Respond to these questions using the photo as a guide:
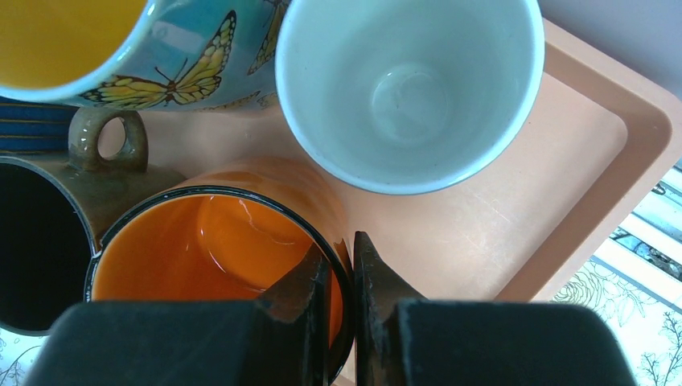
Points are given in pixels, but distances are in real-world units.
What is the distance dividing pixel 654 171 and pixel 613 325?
0.098 meters

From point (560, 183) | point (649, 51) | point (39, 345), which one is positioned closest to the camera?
point (649, 51)

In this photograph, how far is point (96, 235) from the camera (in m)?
0.120

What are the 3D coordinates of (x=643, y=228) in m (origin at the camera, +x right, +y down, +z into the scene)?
(0.177, 0.019, 0.204)

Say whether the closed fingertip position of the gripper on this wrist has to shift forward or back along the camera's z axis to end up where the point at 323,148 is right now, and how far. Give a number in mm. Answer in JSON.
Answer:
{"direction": "back", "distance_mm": 50}

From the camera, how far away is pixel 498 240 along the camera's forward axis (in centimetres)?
17.9

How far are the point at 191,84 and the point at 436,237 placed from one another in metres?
0.137

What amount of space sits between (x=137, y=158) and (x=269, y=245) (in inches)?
2.75

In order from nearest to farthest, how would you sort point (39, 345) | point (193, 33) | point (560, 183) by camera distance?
1. point (193, 33)
2. point (560, 183)
3. point (39, 345)

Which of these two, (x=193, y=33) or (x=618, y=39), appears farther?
(x=618, y=39)

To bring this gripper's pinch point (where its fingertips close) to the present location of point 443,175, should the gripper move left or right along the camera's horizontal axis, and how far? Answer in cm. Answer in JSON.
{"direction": "right", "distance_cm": 2.7}

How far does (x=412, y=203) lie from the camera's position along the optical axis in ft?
0.602

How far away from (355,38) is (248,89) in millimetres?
45

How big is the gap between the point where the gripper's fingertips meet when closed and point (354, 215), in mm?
42

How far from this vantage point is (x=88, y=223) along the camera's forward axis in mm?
119

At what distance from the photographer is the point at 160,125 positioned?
0.661 ft

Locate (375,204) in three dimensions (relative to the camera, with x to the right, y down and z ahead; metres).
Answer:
(0.017, 0.004, 0.187)

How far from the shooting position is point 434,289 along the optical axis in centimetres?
19.0

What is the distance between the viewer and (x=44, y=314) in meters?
0.135

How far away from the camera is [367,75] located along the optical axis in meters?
0.154

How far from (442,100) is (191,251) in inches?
5.37

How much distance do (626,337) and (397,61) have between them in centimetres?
19.7

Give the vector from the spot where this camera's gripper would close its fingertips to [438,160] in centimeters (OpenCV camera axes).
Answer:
(3.0, -3.0, -4.2)

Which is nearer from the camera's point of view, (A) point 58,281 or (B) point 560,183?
(A) point 58,281

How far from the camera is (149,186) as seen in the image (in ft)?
0.521

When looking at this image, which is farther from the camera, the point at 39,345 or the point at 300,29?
the point at 39,345

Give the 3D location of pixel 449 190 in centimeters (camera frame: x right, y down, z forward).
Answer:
(5.4, -0.3, 17.9)
